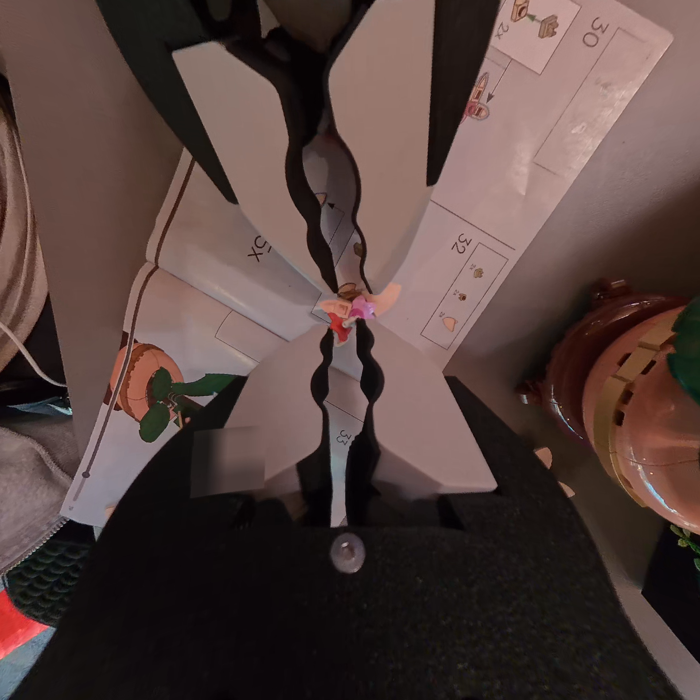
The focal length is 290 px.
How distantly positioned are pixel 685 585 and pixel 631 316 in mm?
153

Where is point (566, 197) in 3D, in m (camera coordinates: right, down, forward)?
(0.103, -0.073, 0.140)

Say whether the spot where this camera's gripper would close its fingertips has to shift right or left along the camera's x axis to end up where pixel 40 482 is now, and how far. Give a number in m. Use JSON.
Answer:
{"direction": "left", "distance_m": 0.213}

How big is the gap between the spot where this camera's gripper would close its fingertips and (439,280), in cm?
5.7

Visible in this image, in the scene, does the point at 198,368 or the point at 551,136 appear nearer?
the point at 551,136

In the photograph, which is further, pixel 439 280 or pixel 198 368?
pixel 198 368

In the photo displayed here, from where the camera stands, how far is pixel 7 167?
19.4 cm

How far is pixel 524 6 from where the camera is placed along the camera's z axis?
0.125m

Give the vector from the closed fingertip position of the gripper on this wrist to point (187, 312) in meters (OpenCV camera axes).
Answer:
(-0.094, -0.012, 0.030)

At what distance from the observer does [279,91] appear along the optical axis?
0.081 metres

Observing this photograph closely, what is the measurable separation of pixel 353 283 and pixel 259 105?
0.087m

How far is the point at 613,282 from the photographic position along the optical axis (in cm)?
13.5

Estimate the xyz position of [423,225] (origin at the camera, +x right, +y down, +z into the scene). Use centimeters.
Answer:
(3.7, -6.3, 14.9)

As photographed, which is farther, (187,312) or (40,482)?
(40,482)

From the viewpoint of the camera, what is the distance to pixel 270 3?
0.271ft

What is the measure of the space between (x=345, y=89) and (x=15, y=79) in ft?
0.669

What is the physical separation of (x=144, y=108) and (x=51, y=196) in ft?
0.249

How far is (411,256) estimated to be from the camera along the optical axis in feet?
0.505

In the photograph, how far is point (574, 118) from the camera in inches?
5.21

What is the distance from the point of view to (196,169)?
0.154 metres

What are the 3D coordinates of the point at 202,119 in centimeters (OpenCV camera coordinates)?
(-4.4, -6.9, 8.8)

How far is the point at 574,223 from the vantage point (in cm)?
14.2

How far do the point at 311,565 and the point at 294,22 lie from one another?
13.6 centimetres

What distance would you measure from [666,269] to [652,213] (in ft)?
0.093

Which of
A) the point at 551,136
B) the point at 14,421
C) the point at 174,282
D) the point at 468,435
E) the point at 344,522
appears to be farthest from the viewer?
the point at 14,421

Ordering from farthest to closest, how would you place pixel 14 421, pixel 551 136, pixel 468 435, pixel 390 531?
pixel 14 421, pixel 551 136, pixel 468 435, pixel 390 531

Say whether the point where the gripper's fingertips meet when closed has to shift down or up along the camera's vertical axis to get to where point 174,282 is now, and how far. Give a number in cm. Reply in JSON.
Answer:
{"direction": "up", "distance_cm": 2.9}
